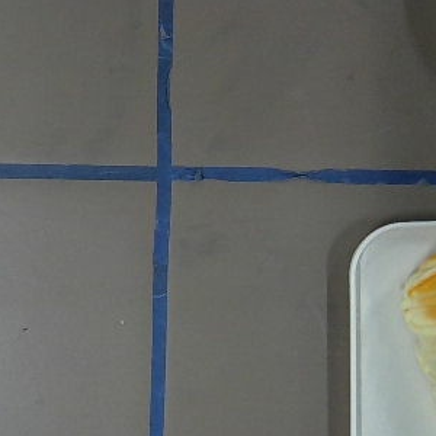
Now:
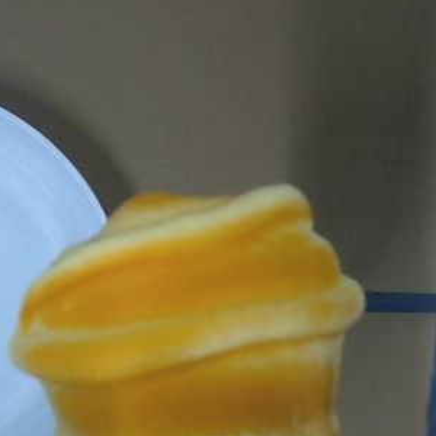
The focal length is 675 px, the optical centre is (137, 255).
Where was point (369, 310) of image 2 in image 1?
[104, 178]
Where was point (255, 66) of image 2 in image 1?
[14, 0]
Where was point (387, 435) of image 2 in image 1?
[125, 274]
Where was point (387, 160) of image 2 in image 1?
[112, 68]
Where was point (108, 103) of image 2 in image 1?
out of view
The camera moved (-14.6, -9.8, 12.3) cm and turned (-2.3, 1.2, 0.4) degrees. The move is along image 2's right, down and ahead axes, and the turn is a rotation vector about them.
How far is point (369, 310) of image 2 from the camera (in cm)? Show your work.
Same point in image 1: (104, 178)
Lens distortion: small
Without the rotation = (104, 178) rotated by (2.3, -1.2, -0.4) degrees = (89, 151)
Disparity in x = 89 - 369 = -280 px
Pixels from centre = 89 - 137 = -48 px
Depth = (focal length × move right - pixels from centre × move ahead) / disparity = (675 × (-14.6) - (-48) × 12.3) / (-280) = (-9855 - (-590.4)) / (-280) = -9264.6 / (-280) = 33.1 cm
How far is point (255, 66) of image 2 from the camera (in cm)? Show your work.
Same point in image 1: (14, 0)
Lens distortion: small
Without the rotation = (14, 0) rotated by (2.3, -1.2, -0.4) degrees = (-5, -32)
Disparity in x = -5 - 255 = -260 px
Pixels from centre = -5 - 137 = -142 px
Depth = (focal length × move right - pixels from centre × move ahead) / disparity = (675 × (-14.6) - (-142) × 12.3) / (-260) = (-9855 - (-1746.6)) / (-260) = -8108.4 / (-260) = 31.2 cm
